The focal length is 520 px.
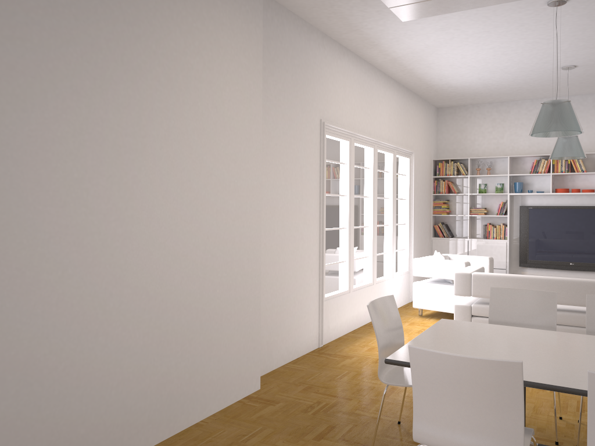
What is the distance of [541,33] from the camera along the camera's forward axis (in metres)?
5.71

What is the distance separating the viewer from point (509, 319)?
395 cm

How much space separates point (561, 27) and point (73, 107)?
506 cm

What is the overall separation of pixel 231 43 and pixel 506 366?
9.94 feet

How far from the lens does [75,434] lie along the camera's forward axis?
281 cm

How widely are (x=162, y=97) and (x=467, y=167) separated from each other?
7427 mm

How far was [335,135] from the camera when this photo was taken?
238 inches

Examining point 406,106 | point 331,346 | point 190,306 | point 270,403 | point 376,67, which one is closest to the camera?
point 190,306

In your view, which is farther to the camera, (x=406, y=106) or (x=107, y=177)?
(x=406, y=106)

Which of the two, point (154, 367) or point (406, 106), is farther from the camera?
point (406, 106)

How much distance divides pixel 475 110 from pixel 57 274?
8.57 m

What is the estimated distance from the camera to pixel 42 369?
104 inches

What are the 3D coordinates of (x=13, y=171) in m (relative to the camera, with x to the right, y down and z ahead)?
(-1.38, -0.20, 2.50)

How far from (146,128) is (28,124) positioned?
30.8 inches

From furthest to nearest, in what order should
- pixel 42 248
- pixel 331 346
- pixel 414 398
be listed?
1. pixel 331 346
2. pixel 42 248
3. pixel 414 398

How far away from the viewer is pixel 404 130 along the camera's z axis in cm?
819

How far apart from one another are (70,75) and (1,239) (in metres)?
0.94

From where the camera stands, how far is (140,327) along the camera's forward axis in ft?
10.5

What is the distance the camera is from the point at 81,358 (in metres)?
2.84

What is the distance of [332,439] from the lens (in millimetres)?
3421

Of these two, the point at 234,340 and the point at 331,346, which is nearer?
the point at 234,340

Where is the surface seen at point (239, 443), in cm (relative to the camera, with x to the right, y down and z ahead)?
(-38, 151, 336)

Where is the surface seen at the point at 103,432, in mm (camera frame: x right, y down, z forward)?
(-1122, 1275, 2973)
